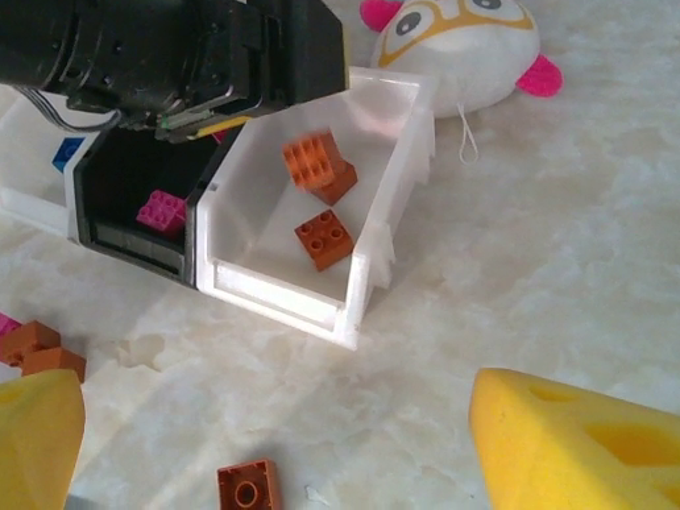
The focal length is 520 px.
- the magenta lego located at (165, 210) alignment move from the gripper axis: 9 centimeters left, 12 centimeters down
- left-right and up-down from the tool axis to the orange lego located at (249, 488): 1 centimeter left, 21 centimeters down
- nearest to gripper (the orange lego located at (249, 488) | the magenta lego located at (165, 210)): the orange lego
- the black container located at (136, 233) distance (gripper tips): 32 centimeters
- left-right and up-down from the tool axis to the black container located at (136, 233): 10 centimeters left, 12 centimeters down
